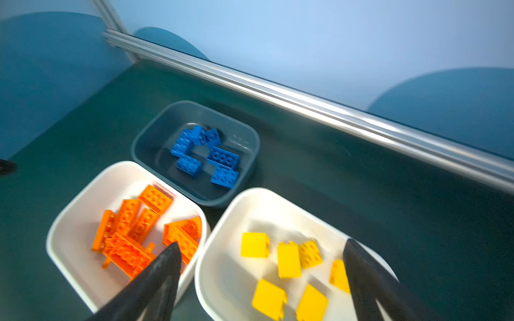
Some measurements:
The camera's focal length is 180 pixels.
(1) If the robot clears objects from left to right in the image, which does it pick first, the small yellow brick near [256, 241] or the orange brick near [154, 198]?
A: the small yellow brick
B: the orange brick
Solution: B
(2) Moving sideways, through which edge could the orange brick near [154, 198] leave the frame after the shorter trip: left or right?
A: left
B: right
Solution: A
